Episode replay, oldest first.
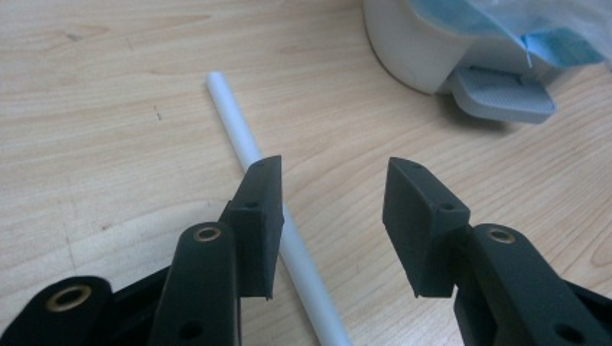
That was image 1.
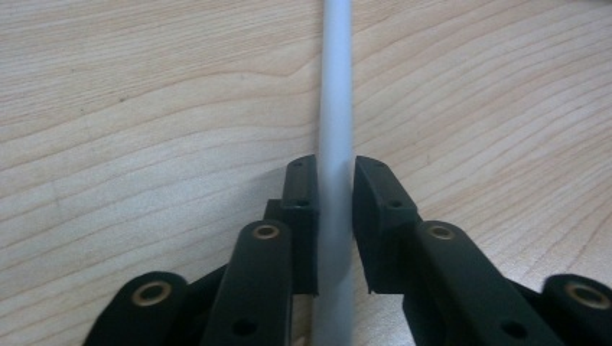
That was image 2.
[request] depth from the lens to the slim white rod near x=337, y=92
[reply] ~4.5 inches.
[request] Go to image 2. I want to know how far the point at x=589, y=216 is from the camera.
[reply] ~4.6 inches.
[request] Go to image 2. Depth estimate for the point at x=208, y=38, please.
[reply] ~5.4 inches.
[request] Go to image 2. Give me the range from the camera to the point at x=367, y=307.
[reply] ~3.5 inches.
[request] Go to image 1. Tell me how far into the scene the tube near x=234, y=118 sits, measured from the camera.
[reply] ~7.2 inches.
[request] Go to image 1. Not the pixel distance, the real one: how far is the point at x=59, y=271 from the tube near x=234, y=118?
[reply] ~4.3 inches.
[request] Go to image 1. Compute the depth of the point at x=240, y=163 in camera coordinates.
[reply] ~7.0 inches.
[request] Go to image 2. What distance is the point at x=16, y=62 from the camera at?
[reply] ~5.0 inches.
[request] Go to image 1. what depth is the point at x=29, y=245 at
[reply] ~5.3 inches.
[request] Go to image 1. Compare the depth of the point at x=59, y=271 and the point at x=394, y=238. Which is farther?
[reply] The point at x=59, y=271.
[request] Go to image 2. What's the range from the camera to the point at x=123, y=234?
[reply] ~4.1 inches.
